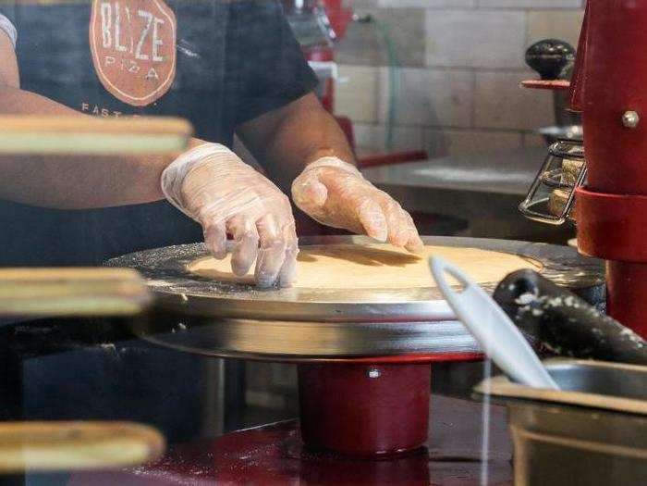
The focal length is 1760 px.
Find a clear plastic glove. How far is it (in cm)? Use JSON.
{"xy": [235, 212], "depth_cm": 144.8}
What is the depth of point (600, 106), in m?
1.317
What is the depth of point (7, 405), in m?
1.505
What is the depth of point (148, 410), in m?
1.593
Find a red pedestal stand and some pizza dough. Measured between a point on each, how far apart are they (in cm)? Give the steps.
Red pedestal stand: at (364, 407), depth ≈ 140.3 cm
Pizza dough: at (373, 266), depth ≈ 152.7 cm
Offset across the image ≈ 11.2 cm
Depth offset = 152.7 - 140.3 = 12.4 cm
Distance = sqrt(offset across the image^2 + depth offset^2) = sqrt(11.2^2 + 12.4^2) = 16.7 cm
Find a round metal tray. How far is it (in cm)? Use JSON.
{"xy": [336, 299], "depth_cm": 132.1}
